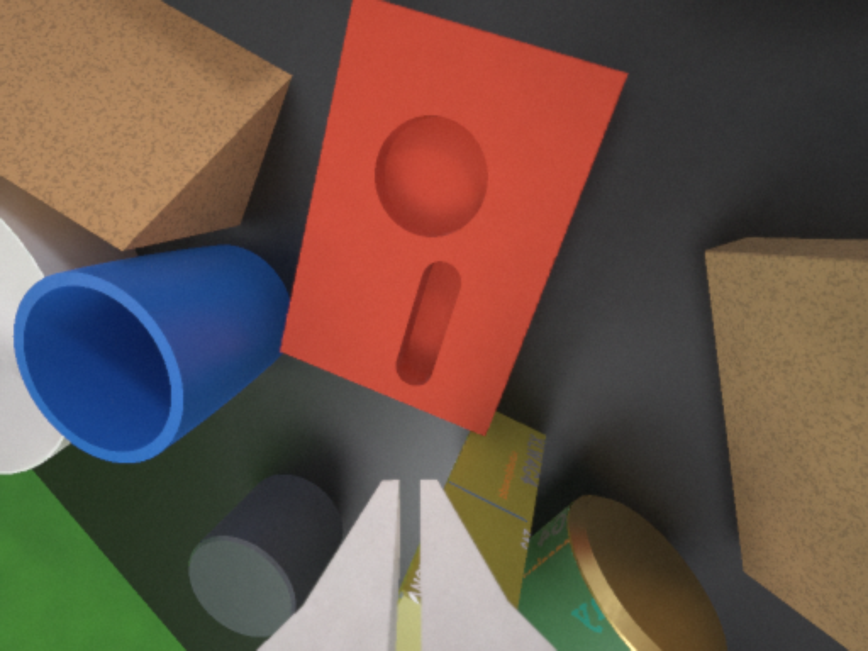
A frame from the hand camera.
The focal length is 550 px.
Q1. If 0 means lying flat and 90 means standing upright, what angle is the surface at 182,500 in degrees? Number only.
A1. 0

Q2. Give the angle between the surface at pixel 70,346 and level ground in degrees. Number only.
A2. 89

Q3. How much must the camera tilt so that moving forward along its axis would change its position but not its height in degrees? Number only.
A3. 66

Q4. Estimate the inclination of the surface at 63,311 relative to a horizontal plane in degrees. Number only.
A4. 89

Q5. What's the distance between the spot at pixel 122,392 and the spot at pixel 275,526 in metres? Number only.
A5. 0.086

